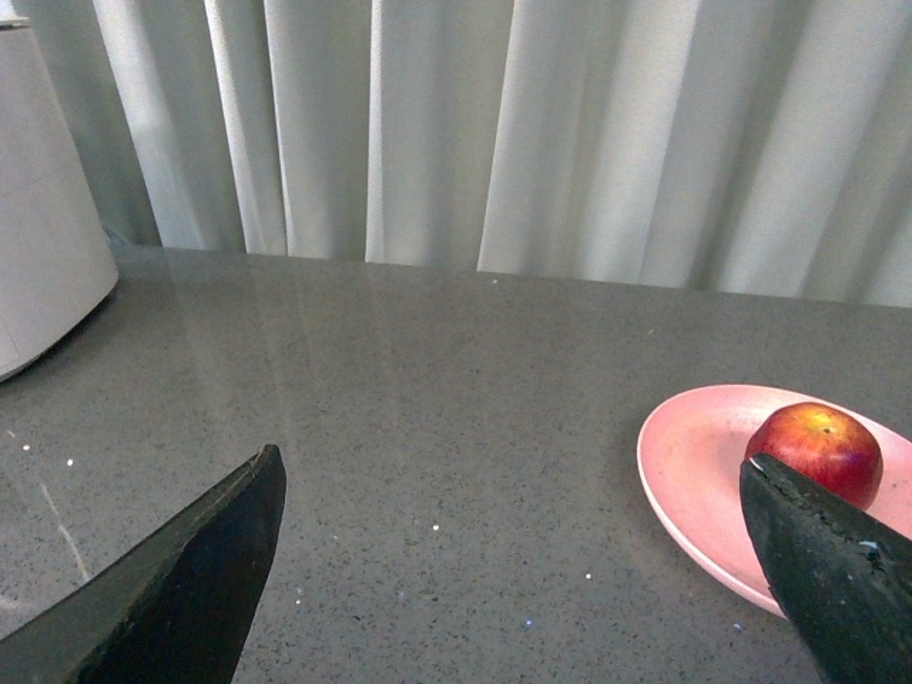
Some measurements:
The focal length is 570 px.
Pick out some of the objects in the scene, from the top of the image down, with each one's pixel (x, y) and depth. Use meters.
- white curtain: [750, 146], 0.635 m
- white cylindrical container: [57, 264], 0.554 m
- red apple: [821, 442], 0.361 m
- pink plate: [691, 446], 0.454 m

